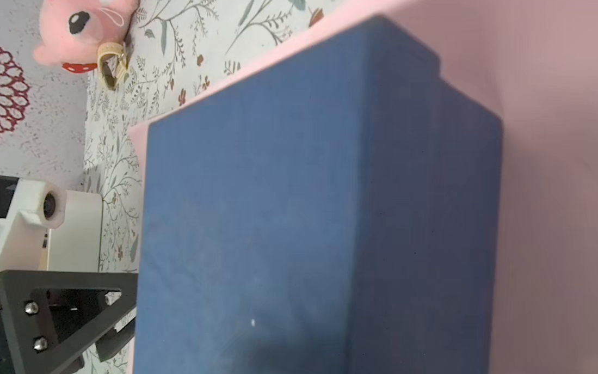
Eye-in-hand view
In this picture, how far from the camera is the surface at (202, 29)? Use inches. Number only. 12.8
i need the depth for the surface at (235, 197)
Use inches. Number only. 4.3
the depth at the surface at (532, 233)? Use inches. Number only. 4.5
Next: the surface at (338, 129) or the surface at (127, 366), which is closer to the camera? surface at (338, 129)
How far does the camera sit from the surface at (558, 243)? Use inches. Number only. 4.3
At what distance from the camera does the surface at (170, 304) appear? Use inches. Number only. 5.4
